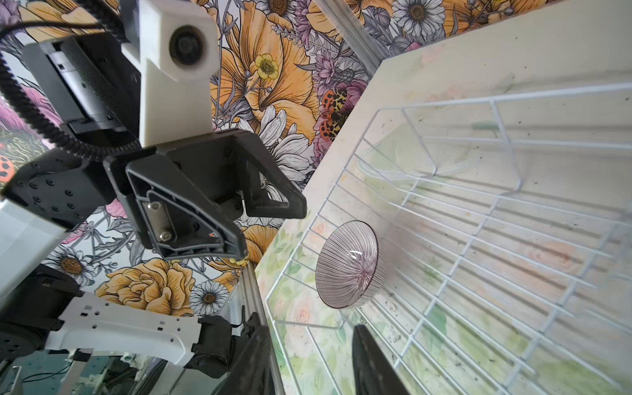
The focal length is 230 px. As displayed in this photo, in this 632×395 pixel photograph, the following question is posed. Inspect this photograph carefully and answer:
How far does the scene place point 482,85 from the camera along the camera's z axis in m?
0.37

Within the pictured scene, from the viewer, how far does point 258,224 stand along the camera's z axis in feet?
2.41

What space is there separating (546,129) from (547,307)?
189 millimetres

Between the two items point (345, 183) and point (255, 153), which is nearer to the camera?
point (255, 153)

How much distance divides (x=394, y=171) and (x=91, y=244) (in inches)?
30.01

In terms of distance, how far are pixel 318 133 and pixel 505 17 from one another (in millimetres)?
461

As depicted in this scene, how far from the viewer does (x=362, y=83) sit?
0.74 m

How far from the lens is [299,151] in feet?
2.37

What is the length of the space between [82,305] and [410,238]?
498 mm

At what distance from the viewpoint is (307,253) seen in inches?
20.38

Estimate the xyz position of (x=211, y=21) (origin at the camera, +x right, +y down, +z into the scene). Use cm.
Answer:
(-6.0, -9.4, 13.3)

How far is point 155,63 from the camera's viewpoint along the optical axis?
125 millimetres

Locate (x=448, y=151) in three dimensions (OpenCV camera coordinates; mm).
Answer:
(205, -65, 360)

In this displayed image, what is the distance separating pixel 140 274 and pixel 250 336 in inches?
15.12

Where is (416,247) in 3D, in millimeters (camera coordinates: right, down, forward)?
(143, 67, 325)

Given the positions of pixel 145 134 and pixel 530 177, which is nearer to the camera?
pixel 145 134

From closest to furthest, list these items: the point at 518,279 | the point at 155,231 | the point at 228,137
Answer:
the point at 155,231 → the point at 228,137 → the point at 518,279

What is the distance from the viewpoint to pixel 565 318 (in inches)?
7.62

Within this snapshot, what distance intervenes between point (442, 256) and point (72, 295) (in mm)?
532

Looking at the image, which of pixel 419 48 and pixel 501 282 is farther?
pixel 419 48

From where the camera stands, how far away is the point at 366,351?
0.07m

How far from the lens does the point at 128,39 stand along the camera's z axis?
0.13 m

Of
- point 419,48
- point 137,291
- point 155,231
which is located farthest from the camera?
point 137,291
